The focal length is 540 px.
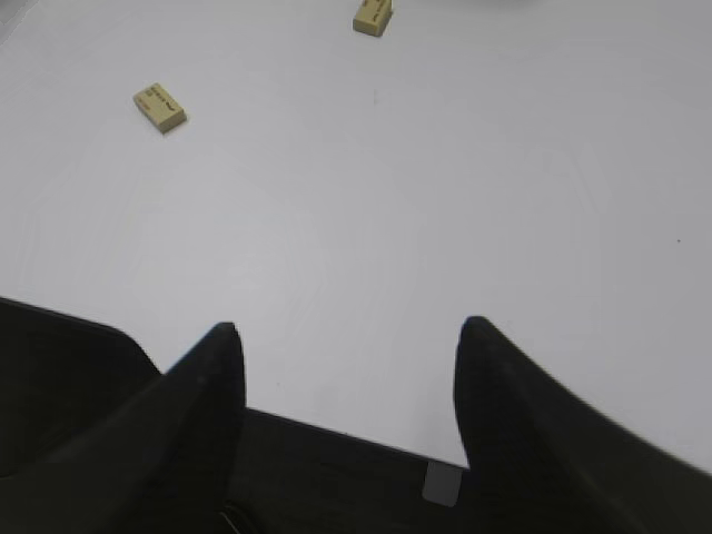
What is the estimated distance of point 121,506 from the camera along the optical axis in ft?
0.196

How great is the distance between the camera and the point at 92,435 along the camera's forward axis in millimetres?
76

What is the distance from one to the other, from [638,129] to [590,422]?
0.376 metres

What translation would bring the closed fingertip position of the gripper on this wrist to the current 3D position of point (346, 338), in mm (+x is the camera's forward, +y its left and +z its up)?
(203, 6, -29)

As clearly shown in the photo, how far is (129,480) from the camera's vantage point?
65 mm

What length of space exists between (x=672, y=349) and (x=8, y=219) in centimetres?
41.8

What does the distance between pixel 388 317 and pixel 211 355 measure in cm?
23.7

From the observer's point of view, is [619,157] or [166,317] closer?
[166,317]

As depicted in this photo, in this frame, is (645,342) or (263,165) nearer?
(645,342)

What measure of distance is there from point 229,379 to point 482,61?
1.231 feet

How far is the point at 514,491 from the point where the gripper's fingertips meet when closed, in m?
0.045

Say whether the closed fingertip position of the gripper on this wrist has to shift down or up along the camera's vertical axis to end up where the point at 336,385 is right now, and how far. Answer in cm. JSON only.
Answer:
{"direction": "down", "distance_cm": 5.4}

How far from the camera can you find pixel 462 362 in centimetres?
11.5

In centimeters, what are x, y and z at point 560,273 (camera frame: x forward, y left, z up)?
(34.7, -12.8, -1.7)

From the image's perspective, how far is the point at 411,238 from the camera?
353mm

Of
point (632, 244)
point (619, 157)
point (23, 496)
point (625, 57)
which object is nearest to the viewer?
point (23, 496)

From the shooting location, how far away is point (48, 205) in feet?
1.166

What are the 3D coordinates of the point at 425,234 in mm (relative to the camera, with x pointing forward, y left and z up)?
(355, -44, 8)

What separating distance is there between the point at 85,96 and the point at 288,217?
0.177 meters

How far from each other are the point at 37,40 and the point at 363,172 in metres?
0.268

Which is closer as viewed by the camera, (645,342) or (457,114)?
(645,342)

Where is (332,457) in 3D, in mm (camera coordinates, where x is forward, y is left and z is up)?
(970, 46, -373)

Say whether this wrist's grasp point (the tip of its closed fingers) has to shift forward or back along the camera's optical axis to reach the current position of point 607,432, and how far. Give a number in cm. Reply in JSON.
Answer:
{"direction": "back", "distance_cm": 4.4}

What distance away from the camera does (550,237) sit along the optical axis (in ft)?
1.173

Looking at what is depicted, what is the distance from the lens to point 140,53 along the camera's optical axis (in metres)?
0.411

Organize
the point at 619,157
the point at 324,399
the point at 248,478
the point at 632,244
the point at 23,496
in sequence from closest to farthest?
the point at 23,496, the point at 324,399, the point at 632,244, the point at 619,157, the point at 248,478

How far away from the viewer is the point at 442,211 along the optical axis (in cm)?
36.3
